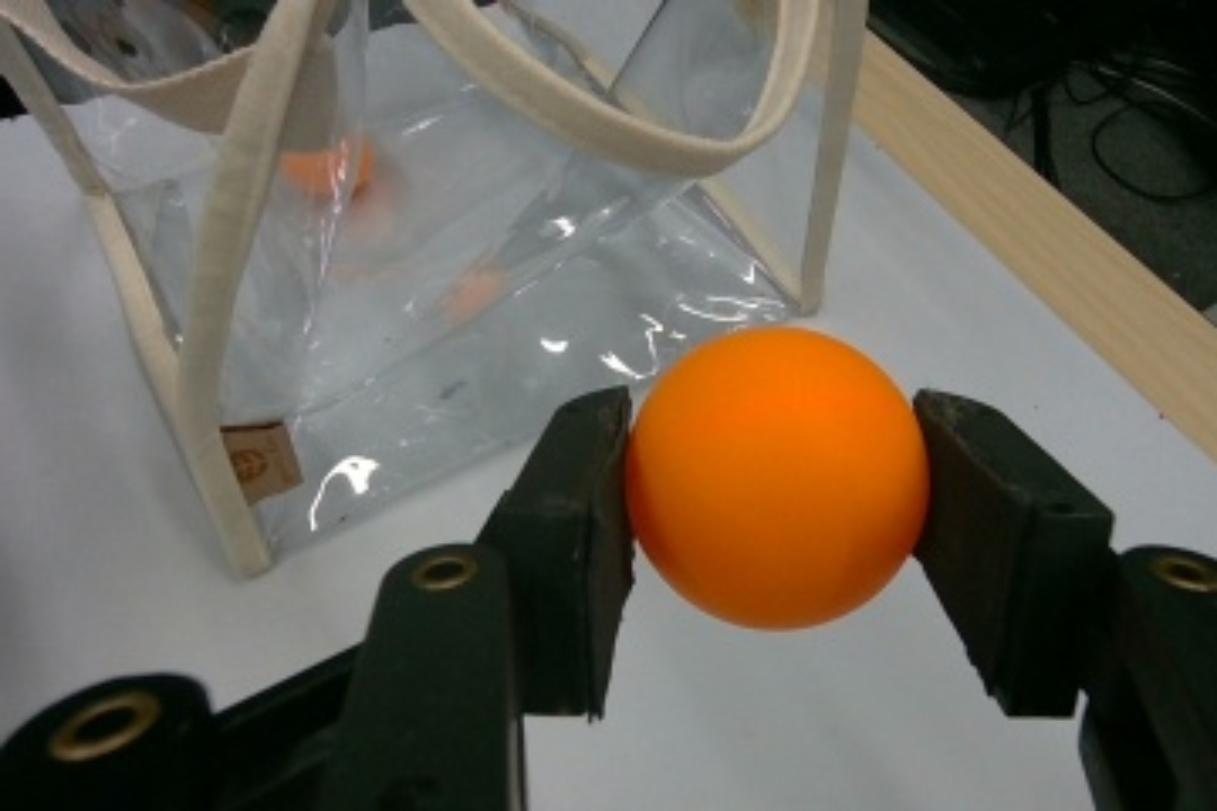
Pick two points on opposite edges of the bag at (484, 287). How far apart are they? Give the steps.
Real span ~ 29.0 cm
Edge pixels: (120, 287), (819, 287)
Span in pixels = 819 - 120 = 699 px
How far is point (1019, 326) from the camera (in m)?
0.35
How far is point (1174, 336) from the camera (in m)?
0.38
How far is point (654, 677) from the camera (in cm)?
24.6
